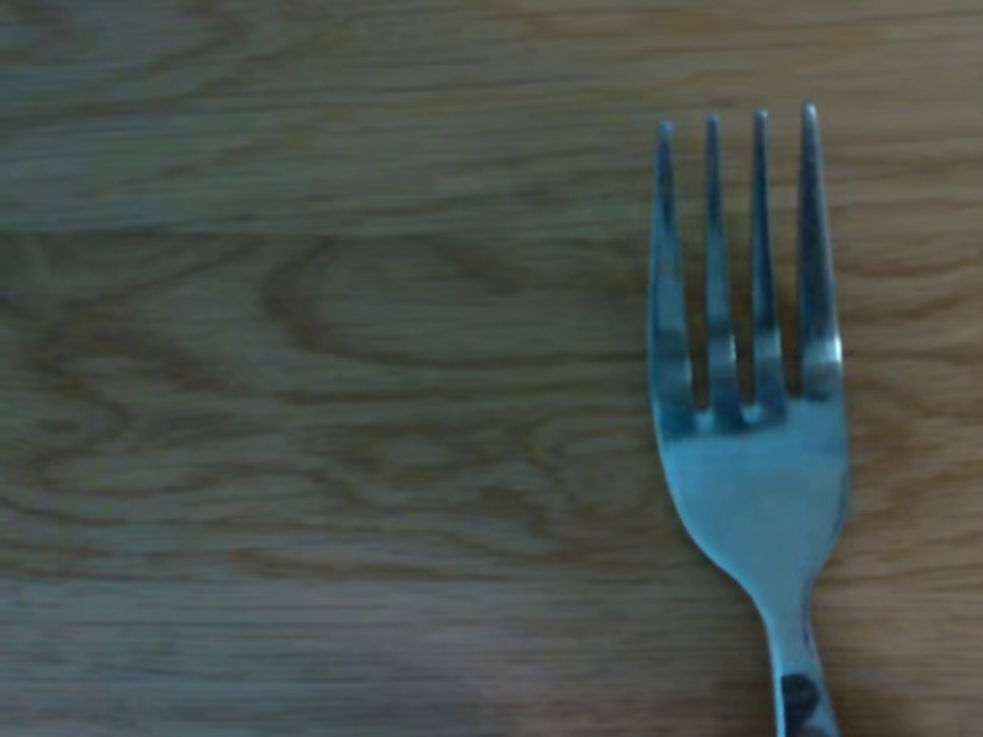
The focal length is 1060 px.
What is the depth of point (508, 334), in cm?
15.8
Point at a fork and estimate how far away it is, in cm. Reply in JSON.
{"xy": [754, 478], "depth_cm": 15.1}
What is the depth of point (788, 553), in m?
0.149
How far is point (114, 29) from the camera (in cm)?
16.4
